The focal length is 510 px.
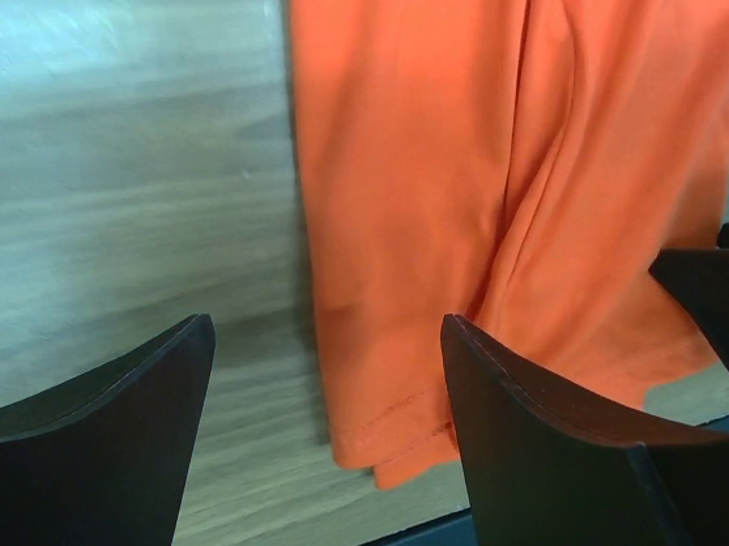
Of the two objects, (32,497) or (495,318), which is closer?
(32,497)

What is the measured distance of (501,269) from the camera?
19.7 cm

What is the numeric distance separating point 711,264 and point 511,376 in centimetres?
15.0

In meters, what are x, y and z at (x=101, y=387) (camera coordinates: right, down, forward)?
(-0.047, 0.021, 0.090)

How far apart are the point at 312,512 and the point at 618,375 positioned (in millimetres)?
153

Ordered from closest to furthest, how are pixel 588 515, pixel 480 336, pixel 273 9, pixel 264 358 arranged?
1. pixel 588 515
2. pixel 480 336
3. pixel 273 9
4. pixel 264 358

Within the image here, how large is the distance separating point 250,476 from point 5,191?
0.421 ft

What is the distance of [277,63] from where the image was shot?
0.506 ft

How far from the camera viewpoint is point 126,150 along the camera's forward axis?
146mm

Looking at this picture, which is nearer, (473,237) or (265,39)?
(265,39)

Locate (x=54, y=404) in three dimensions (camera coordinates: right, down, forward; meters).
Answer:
(-0.051, 0.022, 0.082)

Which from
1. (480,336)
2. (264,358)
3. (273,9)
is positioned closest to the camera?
(480,336)

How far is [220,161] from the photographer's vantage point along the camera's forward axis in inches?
6.16

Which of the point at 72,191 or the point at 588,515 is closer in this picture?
the point at 588,515

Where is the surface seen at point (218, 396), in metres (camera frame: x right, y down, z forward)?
(-0.052, 0.044, 0.180)

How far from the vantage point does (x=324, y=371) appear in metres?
0.188

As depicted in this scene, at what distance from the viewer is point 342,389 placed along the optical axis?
19.0 cm

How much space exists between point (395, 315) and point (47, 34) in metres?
0.138

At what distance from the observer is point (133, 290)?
0.159 meters

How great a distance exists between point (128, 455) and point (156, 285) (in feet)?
0.253

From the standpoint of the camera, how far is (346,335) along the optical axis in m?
0.185

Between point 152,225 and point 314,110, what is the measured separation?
0.203ft

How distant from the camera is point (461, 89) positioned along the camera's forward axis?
178 mm
